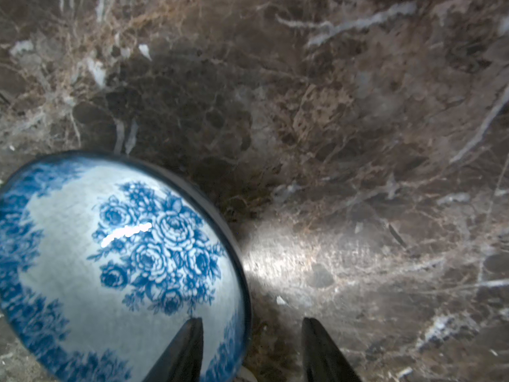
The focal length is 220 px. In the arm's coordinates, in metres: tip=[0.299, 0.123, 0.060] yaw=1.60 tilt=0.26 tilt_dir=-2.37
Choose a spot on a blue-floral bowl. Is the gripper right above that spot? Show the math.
Blue-floral bowl: at (111, 253)
Spot straight below the gripper: (250, 327)
Error right in the image ≈ -0.090 m
Error up in the image ≈ 0.009 m
Image right, in the arm's axes = (cos(yaw), sin(yaw)) = (cos(1.60), sin(1.60)) = (-0.029, 1.000)
Image up, in the arm's axes = (-sin(yaw), cos(yaw)) = (-1.000, -0.029)
Move = error right × image right + error up × image up = -0.090 × (-0.029, 1.000) + 0.009 × (-1.000, -0.029) = (-0.006, -0.090) m
Target = tip + move = (0.299, 0.123) + (-0.006, -0.090) = (0.293, 0.033) m
Length of the move = √((-0.006)² + (-0.090)²) = 0.090 m
Lined up (within 0.02 m)? 0.090 ≥ 0.02, so no
